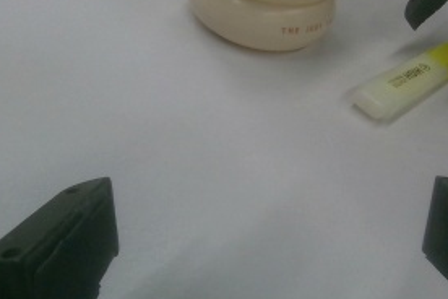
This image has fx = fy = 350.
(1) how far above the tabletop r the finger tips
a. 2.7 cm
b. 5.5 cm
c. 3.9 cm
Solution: c.
